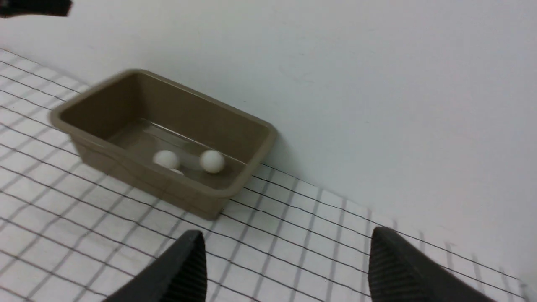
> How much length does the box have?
0.305 m.
